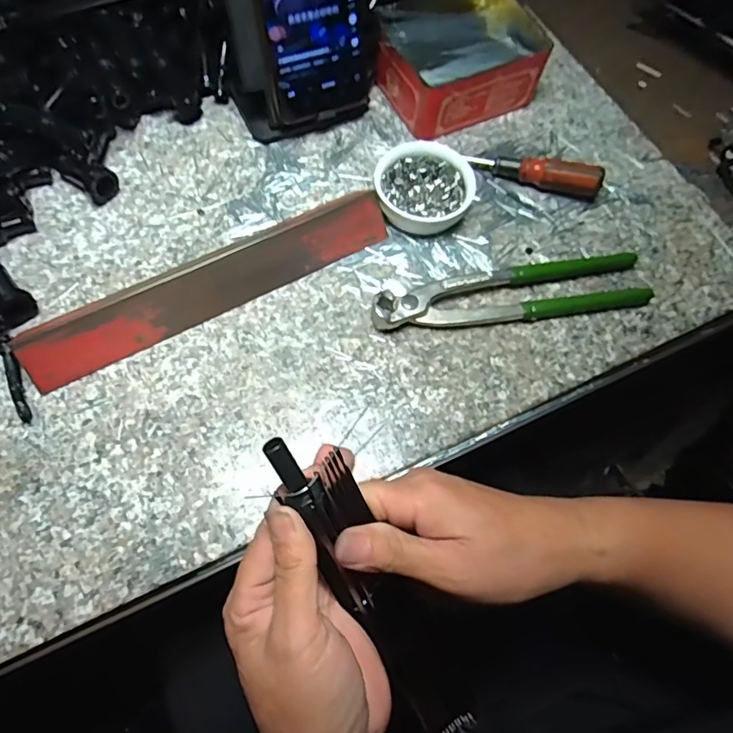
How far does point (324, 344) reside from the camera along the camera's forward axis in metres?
0.36

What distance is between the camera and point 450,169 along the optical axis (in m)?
0.41

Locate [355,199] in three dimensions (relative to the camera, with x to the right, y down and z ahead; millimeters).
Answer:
(-9, -120, 387)

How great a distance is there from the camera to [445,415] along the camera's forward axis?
0.34 meters

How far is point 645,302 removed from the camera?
39.6 centimetres

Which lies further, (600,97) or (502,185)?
(600,97)

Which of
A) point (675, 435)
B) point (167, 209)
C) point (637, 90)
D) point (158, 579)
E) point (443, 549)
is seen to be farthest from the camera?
point (675, 435)

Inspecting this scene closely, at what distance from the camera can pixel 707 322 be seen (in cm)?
39.8

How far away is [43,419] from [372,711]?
25.5 cm

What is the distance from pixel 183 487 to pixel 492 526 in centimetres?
18.2

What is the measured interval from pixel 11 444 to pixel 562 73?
54.0 centimetres

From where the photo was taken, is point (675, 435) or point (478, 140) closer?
point (478, 140)

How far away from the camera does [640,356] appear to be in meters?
0.38

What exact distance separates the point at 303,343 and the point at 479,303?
0.425 ft

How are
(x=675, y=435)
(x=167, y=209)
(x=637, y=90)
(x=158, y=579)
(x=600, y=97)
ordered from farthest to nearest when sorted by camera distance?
(x=675, y=435) → (x=637, y=90) → (x=600, y=97) → (x=167, y=209) → (x=158, y=579)

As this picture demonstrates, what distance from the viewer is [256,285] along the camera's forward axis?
1.207 feet

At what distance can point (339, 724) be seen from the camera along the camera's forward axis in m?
0.21

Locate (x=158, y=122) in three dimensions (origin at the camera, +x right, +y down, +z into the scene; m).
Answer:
(-0.172, -0.200, 0.435)

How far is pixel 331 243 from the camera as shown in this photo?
1.254ft

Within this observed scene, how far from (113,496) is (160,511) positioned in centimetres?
3.0

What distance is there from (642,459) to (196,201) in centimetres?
78.8

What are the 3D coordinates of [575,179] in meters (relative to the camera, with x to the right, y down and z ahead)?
(0.159, -0.142, 0.418)

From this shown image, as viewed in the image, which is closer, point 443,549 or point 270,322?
point 443,549
